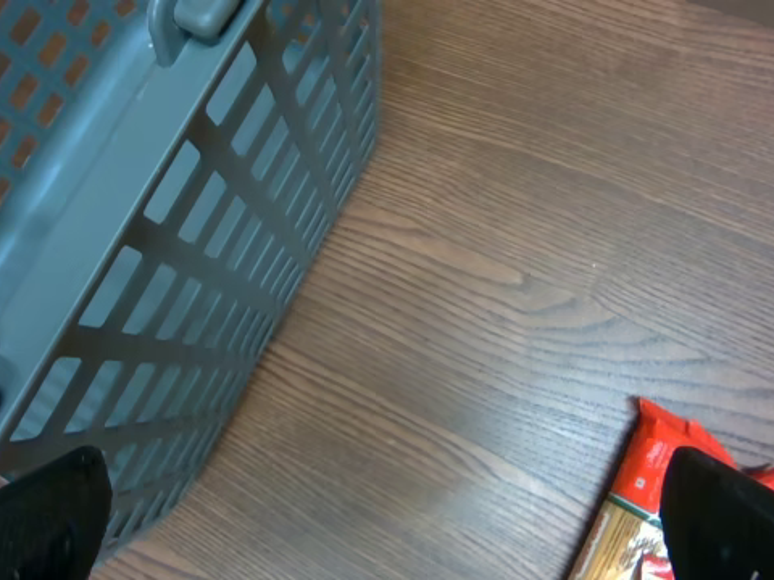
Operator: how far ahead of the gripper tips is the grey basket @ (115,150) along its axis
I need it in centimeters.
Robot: 4.9
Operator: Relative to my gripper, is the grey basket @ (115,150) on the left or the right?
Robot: left
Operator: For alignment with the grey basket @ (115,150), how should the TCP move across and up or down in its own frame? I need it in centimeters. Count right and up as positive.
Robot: -5.9, 4.9
